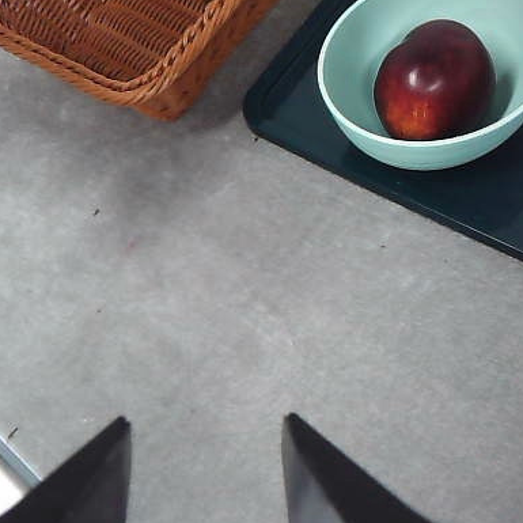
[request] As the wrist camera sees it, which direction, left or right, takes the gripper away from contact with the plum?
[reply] left
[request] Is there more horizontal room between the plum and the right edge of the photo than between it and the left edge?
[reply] no
